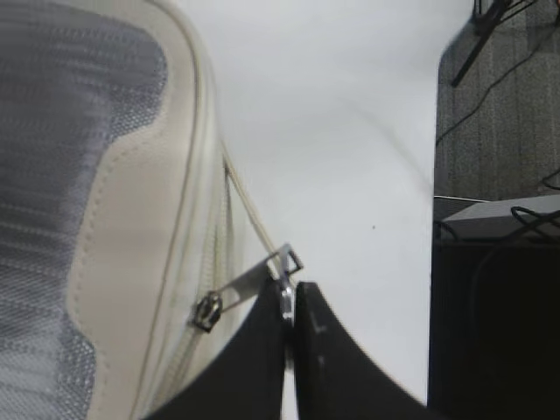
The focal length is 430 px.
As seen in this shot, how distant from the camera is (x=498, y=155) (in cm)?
133.7

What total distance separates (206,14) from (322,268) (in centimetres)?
19.9

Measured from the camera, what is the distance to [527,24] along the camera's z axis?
1.455 meters

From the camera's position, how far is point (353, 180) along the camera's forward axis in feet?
0.926

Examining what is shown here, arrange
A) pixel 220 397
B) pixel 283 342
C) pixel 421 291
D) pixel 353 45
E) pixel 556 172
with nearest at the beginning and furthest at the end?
pixel 220 397, pixel 283 342, pixel 421 291, pixel 353 45, pixel 556 172

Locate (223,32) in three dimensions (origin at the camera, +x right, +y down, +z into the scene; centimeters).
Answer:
(-4.1, -11.7, 31.0)

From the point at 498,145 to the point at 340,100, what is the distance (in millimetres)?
1228

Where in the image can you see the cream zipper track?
[207,254]

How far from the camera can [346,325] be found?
0.849 feet

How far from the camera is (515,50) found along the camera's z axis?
56.28 inches

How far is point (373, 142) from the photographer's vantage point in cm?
28.9

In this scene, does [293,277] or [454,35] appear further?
[454,35]

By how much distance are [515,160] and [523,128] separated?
114 millimetres

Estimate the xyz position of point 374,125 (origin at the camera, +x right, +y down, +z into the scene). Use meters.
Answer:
(0.064, -0.048, 0.292)

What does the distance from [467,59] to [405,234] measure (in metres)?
1.349

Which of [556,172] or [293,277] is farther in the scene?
[556,172]

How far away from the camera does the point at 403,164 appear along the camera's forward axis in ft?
0.936

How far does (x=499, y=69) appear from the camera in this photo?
4.632 ft
